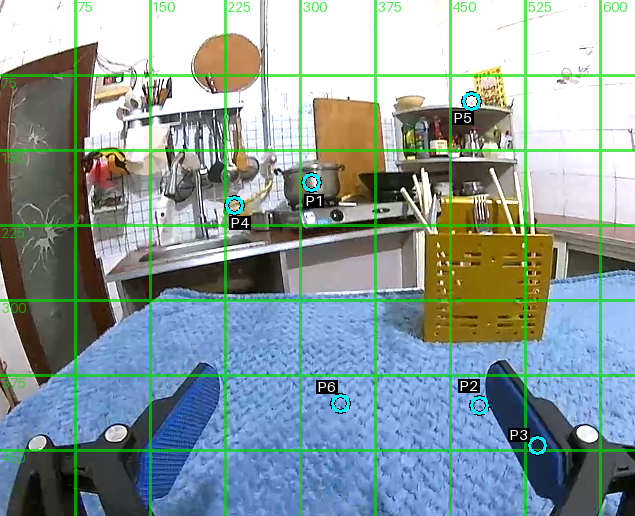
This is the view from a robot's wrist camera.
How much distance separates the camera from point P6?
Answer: About 0.268 metres.
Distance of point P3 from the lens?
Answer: The camera is 0.058 metres from point P3.
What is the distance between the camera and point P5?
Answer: 1.863 metres from the camera.
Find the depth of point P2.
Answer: It's 0.234 metres away.
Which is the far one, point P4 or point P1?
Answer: The farther one is point P4.
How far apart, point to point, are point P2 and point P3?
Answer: Roughly 0.209 metres.
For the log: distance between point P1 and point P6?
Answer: That's roughly 1.151 metres.
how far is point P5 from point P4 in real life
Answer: That's roughly 1.680 metres.
